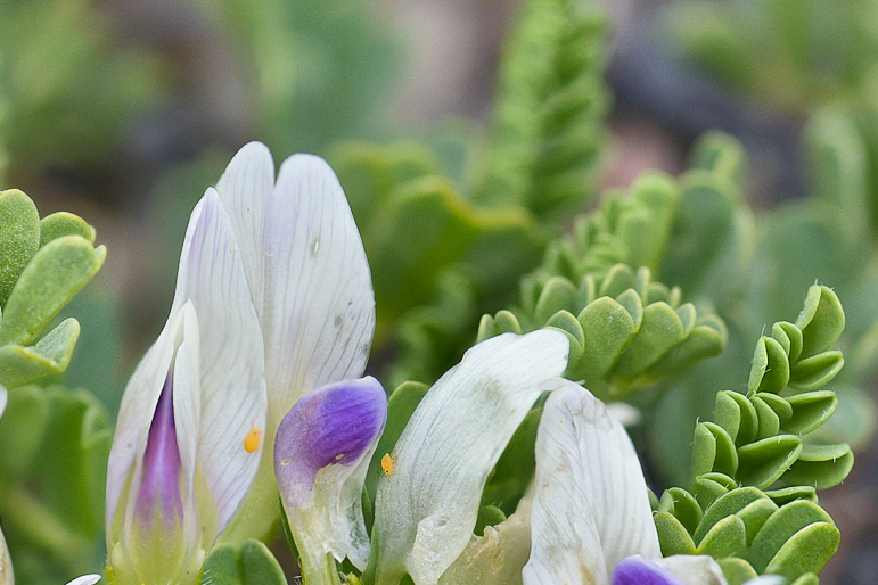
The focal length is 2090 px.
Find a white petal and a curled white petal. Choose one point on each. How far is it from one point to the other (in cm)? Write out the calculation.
White petal: pixel (223, 359), depth ≈ 9.9 cm
Curled white petal: pixel (582, 530), depth ≈ 9.6 cm
Gap in the image plane ≈ 1.8 cm
Depth gap = 9.9 − 9.6 = 0.3 cm
Straight-line distance = √(gap in the image plane² + depth gap²) = √(1.8² + 0.3²) = 1.8 cm
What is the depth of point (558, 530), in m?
0.096
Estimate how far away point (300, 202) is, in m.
0.102
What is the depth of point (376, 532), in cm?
10.1
